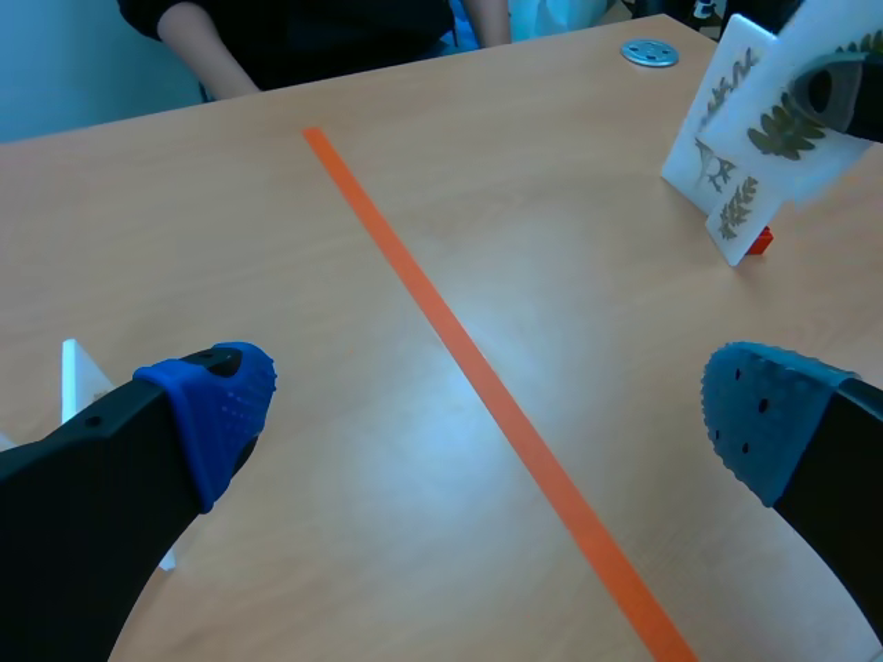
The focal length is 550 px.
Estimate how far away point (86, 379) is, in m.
0.267
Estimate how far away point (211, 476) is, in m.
0.093
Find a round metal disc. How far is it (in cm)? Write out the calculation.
Pixel: (642, 51)
Opposite edges: (622, 53), (676, 53)
Apparent size = 676 − 622 = 54 px
Real size ≈ 7.0 cm
Distance = focal length × real size ÷ apparent size = 550 × 7.0 ÷ 54 = 71.3 cm
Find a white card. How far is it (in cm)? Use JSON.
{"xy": [759, 130], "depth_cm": 38.4}
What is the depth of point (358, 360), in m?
0.378
